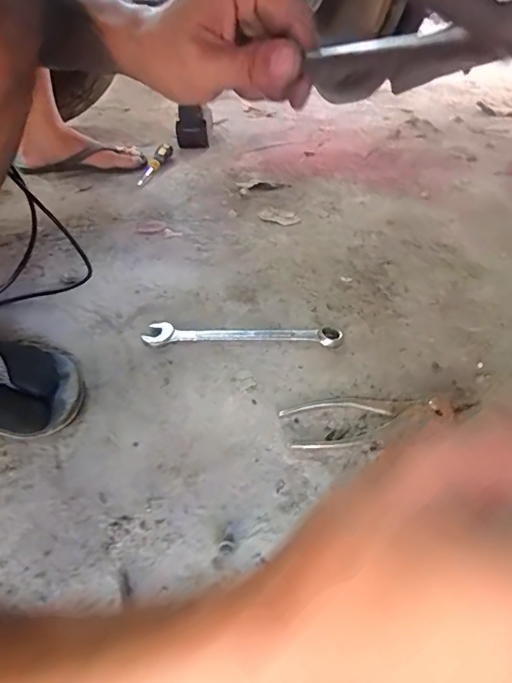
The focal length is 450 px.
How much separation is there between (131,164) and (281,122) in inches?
20.85

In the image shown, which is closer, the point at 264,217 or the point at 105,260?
the point at 105,260

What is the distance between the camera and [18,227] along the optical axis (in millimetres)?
756

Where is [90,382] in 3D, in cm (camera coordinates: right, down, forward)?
(-17.8, 4.4, 48.0)

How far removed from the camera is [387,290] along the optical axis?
23.99 inches

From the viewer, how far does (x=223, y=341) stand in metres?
0.526

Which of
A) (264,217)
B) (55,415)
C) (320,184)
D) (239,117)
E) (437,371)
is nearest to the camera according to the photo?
(55,415)

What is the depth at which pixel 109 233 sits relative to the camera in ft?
2.421

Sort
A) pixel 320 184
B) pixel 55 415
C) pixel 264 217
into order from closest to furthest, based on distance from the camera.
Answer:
pixel 55 415 → pixel 264 217 → pixel 320 184

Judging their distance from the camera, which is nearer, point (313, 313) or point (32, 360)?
point (32, 360)

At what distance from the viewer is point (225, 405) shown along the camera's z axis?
0.453 meters

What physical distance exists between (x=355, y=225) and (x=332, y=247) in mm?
105

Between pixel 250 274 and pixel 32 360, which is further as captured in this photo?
pixel 250 274

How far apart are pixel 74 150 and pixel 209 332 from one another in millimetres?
643

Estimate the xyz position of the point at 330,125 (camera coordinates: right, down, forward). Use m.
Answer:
(0.204, -0.592, 1.219)

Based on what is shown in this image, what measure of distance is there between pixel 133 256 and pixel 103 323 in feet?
0.509

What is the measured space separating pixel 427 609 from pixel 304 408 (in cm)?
34.2

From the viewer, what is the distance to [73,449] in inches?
16.45

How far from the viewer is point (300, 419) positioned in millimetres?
438

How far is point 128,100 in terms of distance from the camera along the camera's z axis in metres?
1.430

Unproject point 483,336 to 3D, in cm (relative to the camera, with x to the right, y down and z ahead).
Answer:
(27.4, -0.7, 53.7)

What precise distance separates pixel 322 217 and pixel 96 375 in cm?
49.7

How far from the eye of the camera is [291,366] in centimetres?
49.7
